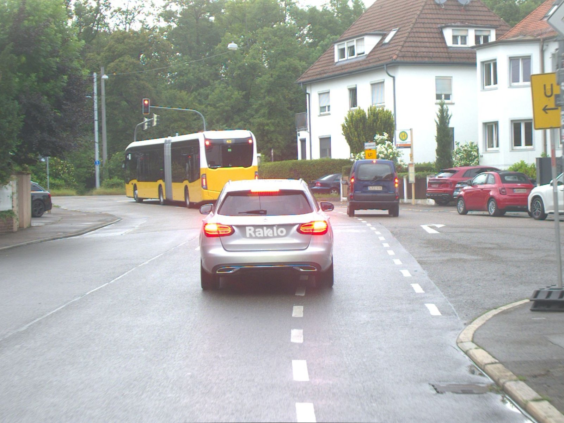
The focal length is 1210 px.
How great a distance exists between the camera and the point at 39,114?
119 ft

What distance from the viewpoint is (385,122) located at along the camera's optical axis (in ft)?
202

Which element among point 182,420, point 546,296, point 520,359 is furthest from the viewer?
point 546,296

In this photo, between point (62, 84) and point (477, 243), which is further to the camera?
point (62, 84)

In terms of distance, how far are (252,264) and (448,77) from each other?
55634 millimetres

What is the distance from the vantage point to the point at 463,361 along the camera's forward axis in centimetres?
1078

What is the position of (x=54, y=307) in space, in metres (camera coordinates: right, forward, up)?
(-2.77, 14.68, -1.16)

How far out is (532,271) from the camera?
18.6 meters

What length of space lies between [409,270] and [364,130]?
42542 millimetres

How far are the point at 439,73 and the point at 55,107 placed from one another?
36616 millimetres

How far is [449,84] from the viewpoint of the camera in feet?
227

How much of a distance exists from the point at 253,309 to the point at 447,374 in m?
4.69

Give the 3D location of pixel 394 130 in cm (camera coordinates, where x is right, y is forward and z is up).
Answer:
(576, 6158, 412)

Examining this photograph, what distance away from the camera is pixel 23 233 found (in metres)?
35.5

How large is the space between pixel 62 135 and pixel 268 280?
23.4 meters

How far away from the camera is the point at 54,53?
36.4 m

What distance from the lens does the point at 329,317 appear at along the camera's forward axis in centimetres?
1359

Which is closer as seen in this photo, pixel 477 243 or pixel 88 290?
pixel 88 290

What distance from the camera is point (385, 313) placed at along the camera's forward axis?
1453cm

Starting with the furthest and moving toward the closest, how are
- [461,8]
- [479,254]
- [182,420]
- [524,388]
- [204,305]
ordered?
1. [461,8]
2. [479,254]
3. [204,305]
4. [524,388]
5. [182,420]

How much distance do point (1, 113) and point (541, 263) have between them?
16578mm

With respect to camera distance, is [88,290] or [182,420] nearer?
[182,420]

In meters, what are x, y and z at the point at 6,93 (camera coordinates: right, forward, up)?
(-7.46, 32.57, 3.15)
